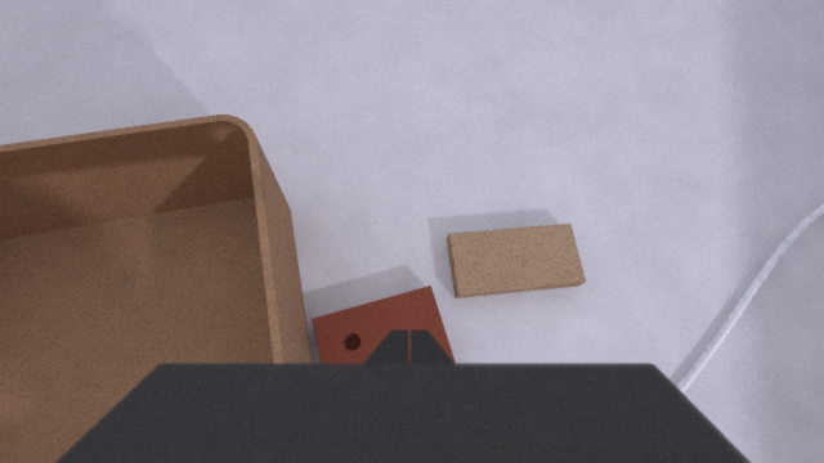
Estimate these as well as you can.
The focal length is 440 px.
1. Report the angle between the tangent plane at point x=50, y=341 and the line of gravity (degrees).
Approximately 90 deg
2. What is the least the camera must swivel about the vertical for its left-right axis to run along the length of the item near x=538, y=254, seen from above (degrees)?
Approximately 7 deg
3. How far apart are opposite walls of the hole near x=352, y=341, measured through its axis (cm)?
Approximately 1.1 centimetres
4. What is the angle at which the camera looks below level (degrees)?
Approximately 69 deg
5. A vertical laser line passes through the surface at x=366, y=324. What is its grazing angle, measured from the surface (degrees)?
Approximately 90 deg
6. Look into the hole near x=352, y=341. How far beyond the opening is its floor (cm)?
Approximately 0.9 centimetres
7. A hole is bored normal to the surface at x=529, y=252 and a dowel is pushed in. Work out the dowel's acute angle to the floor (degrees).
Approximately 90 deg
